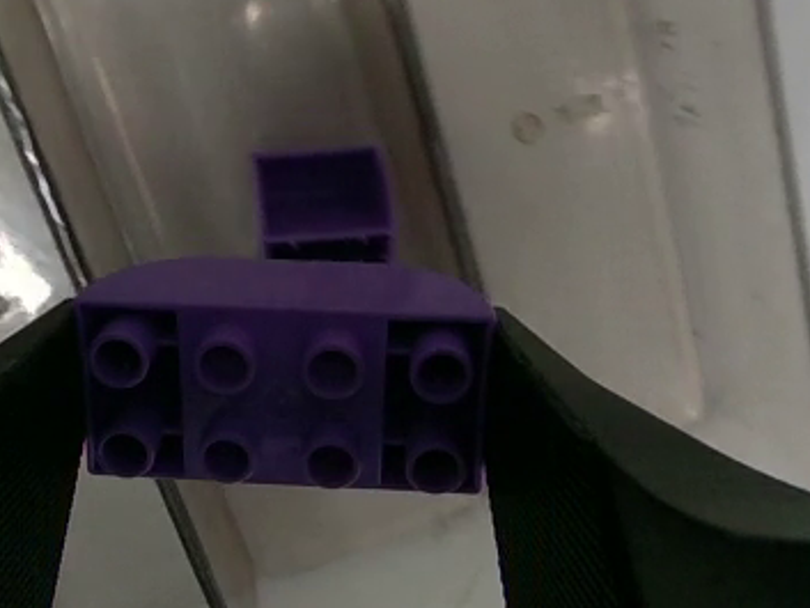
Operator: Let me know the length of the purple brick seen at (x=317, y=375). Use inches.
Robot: 2.3
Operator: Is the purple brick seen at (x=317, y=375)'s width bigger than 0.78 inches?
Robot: yes
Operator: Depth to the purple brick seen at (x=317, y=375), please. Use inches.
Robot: 5.1
